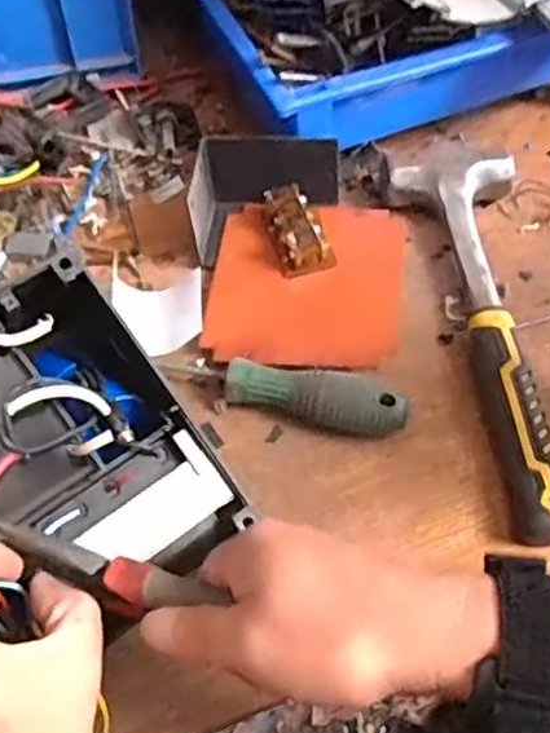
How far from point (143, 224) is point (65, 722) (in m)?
0.37

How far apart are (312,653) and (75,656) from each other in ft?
0.33

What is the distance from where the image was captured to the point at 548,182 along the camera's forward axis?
23.08 inches

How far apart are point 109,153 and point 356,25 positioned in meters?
0.20

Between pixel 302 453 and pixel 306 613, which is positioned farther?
pixel 302 453

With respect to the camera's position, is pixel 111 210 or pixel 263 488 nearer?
pixel 263 488

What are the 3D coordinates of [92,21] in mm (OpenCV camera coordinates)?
(-132, -249, 616)

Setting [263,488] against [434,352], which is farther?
[434,352]

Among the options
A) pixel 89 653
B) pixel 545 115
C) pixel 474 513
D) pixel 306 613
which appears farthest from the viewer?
pixel 545 115

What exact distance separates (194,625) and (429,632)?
0.287ft

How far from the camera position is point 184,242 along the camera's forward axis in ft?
1.84

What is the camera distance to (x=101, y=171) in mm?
584

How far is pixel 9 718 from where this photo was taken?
0.26 m

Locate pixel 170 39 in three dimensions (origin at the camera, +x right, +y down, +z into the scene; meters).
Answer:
(-0.085, -0.269, 0.697)

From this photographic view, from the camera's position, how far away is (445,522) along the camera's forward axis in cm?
42.9

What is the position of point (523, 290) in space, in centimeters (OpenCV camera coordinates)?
(17.2, -4.9, 52.7)

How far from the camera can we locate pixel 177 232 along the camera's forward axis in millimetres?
565

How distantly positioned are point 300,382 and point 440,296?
13.1 centimetres

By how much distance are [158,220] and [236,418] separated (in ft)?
0.58

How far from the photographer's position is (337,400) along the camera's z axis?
1.469 feet

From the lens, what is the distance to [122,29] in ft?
2.05

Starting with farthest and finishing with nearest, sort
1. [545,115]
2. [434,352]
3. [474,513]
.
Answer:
[545,115] > [434,352] > [474,513]

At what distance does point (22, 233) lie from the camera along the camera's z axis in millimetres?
555
